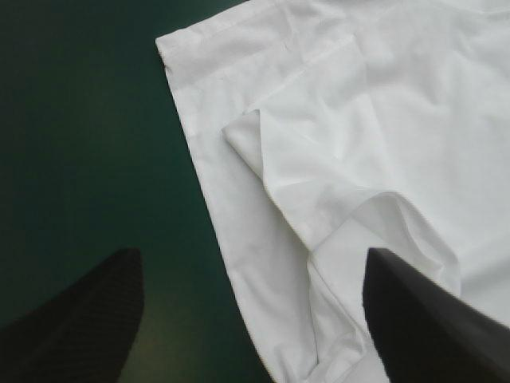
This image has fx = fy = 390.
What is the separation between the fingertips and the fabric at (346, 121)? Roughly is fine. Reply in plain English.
Straight-line range from the fingertips to the fabric at (346, 121): 239 mm.
